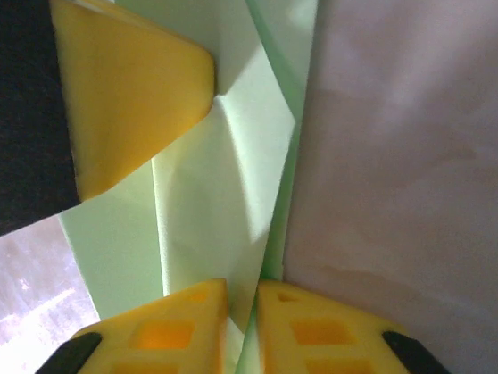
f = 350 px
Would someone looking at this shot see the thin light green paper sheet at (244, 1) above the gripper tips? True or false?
True
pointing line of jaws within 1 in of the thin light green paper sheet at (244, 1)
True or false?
False
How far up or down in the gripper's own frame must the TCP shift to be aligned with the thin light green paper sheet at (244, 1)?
7.1 cm up
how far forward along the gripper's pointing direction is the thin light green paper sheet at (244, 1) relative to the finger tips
Around 1.7 cm
